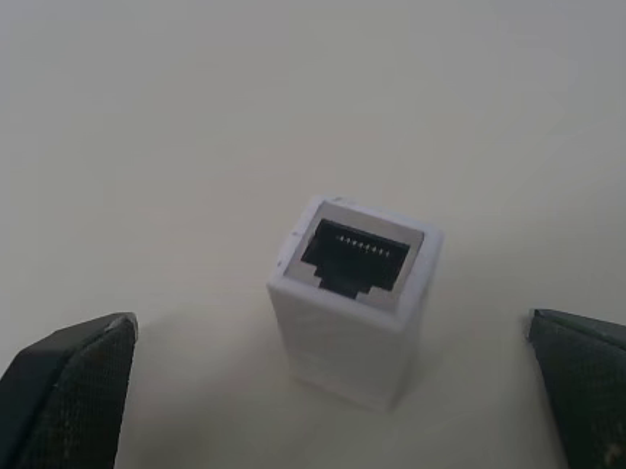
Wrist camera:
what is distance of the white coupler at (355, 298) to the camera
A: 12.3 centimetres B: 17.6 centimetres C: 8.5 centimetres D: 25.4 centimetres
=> C
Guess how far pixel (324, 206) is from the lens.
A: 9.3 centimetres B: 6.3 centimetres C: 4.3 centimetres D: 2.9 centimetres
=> A
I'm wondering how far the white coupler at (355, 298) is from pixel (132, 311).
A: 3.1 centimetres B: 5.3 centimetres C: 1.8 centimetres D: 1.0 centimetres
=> B
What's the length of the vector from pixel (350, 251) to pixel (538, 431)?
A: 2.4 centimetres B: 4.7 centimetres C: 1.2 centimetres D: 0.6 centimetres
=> B
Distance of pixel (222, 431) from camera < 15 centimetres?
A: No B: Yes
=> B
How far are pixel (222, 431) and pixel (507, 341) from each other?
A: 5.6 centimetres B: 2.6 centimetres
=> A
